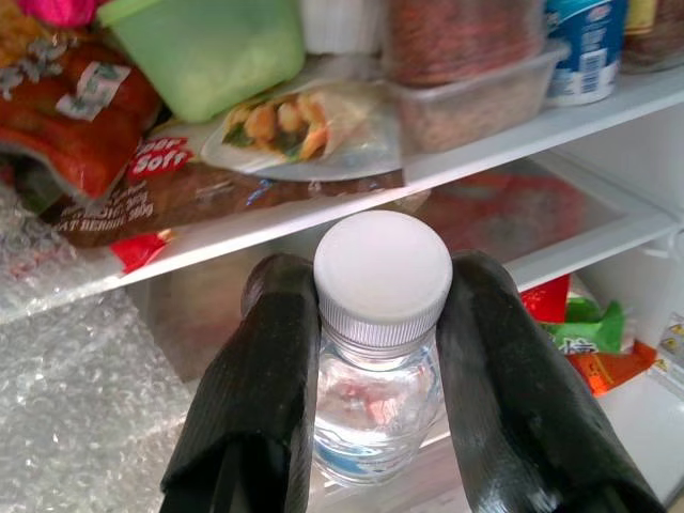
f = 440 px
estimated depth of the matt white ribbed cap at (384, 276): 8.8 centimetres
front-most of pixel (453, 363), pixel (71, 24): pixel (453, 363)
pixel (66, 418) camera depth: 22.9 centimetres
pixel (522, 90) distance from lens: 27.9 centimetres
